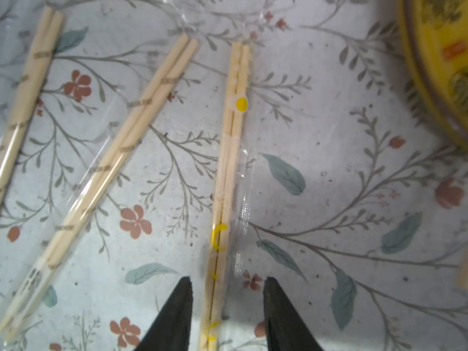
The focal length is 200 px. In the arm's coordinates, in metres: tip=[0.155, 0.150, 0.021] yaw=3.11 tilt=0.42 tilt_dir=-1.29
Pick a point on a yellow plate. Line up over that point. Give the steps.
Yellow plate: at (458, 35)
Spot straight below the gripper: (232, 275)
Gap right in the image ~ 0.094 m
Gap up in the image ~ 0.106 m
Image right, in the arm's axes = (cos(yaw), sin(yaw)) = (cos(3.11), sin(3.11)) = (-1.000, 0.032)
Image up, in the arm's axes = (-sin(yaw), cos(yaw)) = (-0.032, -1.000)
Move = gap right * image right + gap up * image up = 0.094 * (-1.000, 0.032) + 0.106 * (-0.032, -1.000) = (-0.097, -0.103) m
New position = tip + move = (0.155, 0.150) + (-0.097, -0.103) = (0.058, 0.047) m
Length of the move = sqrt((-0.097)**2 + (-0.103)**2) = 0.141 m
Lined up before the move (within 0.02 m)? 0.141 >= 0.02, so no
